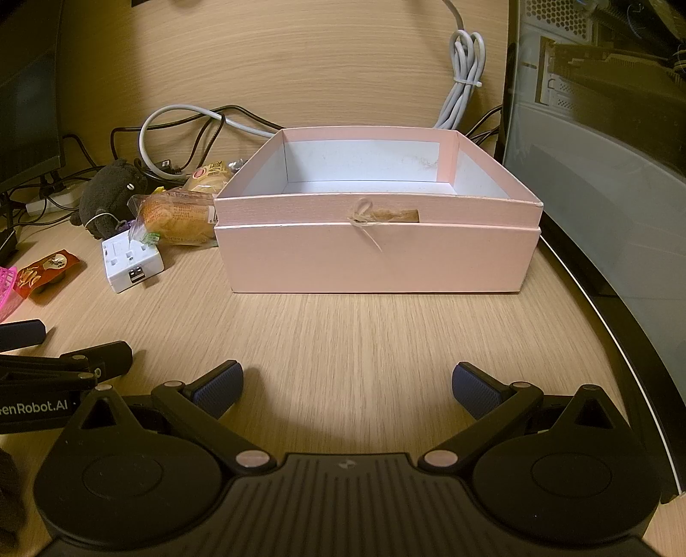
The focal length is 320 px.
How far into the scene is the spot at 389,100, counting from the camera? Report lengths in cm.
38.0 cm

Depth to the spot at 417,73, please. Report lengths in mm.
356 mm

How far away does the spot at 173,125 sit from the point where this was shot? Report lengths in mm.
360 mm

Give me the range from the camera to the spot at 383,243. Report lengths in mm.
181 mm

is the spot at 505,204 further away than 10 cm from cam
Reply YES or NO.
YES

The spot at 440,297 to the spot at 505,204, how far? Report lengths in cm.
7.5 cm

